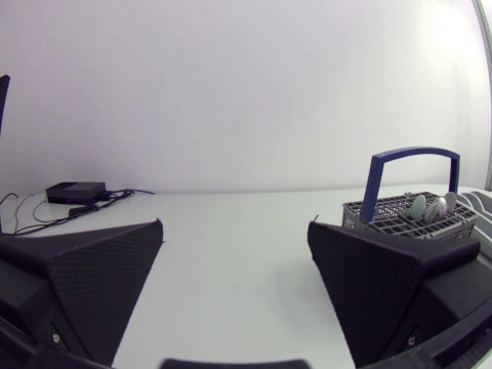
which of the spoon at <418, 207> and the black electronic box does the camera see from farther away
the black electronic box
